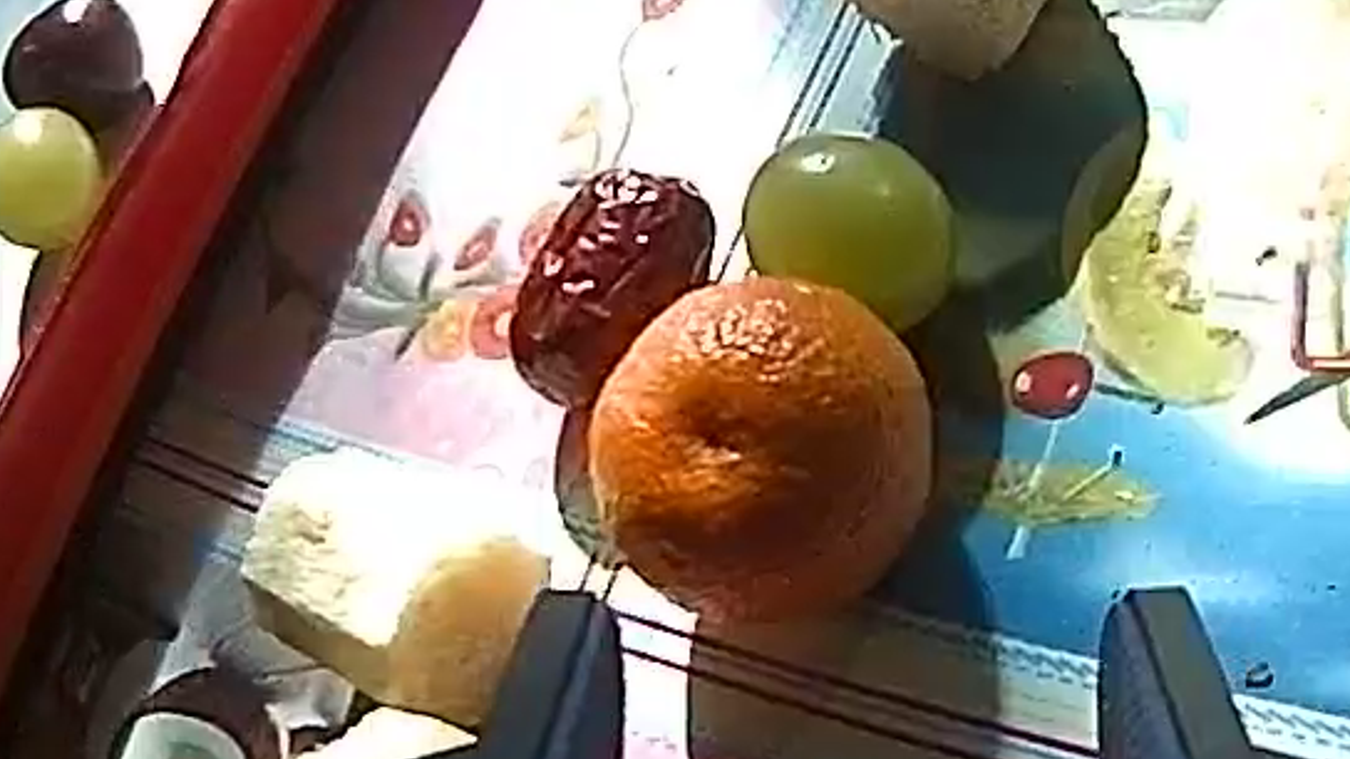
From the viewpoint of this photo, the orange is fifteen centimetres away.
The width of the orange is three centimetres.
